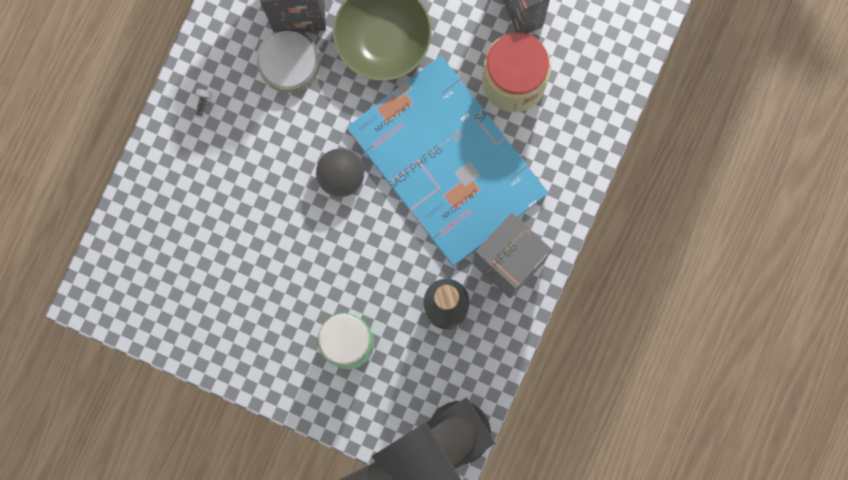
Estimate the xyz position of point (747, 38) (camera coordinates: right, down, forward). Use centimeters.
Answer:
(58.0, -36.2, 324.6)

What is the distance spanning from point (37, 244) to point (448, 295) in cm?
121.2

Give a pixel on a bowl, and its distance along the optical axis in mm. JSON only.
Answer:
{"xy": [382, 36], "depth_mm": 2512}

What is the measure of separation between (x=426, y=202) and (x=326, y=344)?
0.262 metres

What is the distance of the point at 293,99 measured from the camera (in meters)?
2.509

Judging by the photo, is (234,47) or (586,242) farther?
(586,242)

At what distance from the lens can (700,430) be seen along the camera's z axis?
3.180 meters

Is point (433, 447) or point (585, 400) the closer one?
point (433, 447)

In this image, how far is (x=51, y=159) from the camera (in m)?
3.238

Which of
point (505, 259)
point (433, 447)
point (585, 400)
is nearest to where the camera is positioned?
point (433, 447)

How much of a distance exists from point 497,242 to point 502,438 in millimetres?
957

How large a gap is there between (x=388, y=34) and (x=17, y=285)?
104.1cm

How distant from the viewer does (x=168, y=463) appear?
3.184 m

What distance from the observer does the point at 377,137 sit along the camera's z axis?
2484 millimetres

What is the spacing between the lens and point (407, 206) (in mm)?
2475

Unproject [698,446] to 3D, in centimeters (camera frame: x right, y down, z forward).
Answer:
(48.2, 36.3, 317.7)

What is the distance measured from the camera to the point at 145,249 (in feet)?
8.174

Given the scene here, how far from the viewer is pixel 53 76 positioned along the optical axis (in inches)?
128.04

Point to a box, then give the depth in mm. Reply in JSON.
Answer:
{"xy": [511, 255], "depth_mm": 2289}
